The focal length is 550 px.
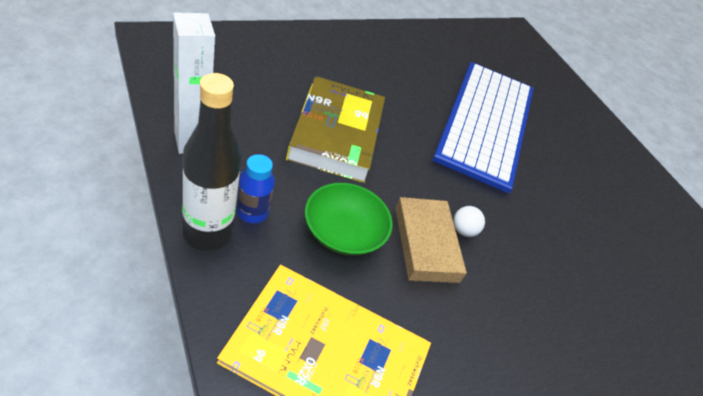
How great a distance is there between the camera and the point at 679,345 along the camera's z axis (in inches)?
29.07

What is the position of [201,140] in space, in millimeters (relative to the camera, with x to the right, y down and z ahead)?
(-149, -57, 545)

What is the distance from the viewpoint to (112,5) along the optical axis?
2.105m

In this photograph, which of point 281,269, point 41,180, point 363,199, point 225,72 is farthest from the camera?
point 41,180

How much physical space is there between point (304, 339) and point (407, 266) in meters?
0.177

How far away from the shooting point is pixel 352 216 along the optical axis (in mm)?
747

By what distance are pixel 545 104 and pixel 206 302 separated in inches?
29.34

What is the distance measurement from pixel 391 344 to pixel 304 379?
0.358ft

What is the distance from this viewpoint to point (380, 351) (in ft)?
2.020

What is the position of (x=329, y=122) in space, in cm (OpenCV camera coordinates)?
(-3.4, -11.2, 82.2)

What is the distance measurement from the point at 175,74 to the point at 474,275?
0.467 m

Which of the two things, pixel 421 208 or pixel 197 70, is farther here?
pixel 421 208

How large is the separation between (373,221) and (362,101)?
0.746ft

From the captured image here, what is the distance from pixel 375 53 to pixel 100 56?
1.291 meters

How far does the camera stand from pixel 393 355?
61.6cm

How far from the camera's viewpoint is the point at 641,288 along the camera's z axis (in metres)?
0.790

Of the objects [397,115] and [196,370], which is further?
[397,115]

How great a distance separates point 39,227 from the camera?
56.13 inches

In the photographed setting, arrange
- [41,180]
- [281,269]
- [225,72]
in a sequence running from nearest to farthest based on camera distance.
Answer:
[281,269]
[225,72]
[41,180]

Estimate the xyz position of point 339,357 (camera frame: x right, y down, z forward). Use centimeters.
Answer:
(-1.3, 17.4, 60.0)

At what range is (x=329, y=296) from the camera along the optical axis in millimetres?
646

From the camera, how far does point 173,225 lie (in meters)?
0.676
